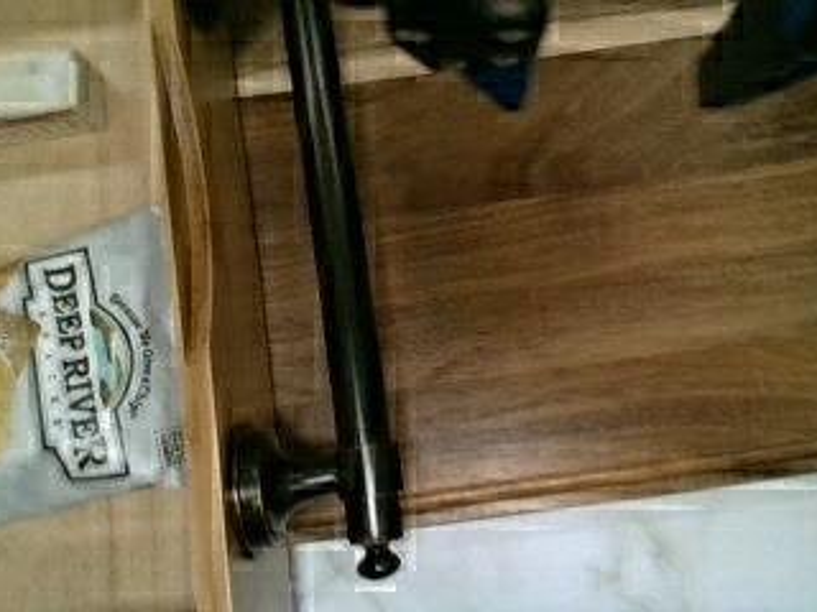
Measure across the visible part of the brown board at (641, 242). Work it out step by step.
Physical size ≈ 21.9 cm
Edges: (614, 52), (676, 488)
Size in pixels = √((676 - 614)² + (488 - 52)²) = 440 px
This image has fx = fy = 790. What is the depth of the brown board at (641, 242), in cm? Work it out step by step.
Depth = focal length · physical size / size in pixels = 790 · 21.9 / 440 = 39.3 cm
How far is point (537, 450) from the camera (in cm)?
36.9
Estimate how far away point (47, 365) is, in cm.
33.3
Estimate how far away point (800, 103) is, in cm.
39.8
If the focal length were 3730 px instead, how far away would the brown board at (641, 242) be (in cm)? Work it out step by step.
Depth = focal length · physical size / size in pixels = 3730 · 21.9 / 440 = 185.7 cm
